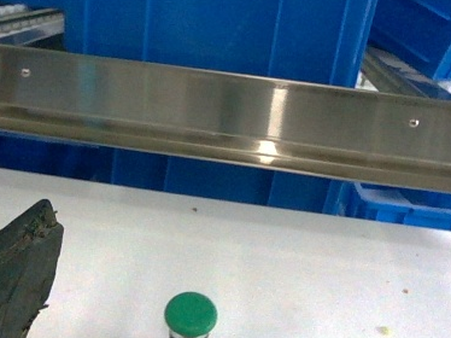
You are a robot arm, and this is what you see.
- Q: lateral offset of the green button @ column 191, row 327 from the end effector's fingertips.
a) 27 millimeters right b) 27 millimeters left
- b)
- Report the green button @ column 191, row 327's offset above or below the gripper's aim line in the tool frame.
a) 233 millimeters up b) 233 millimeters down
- b)
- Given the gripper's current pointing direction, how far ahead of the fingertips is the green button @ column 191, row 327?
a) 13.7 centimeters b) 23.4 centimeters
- a)
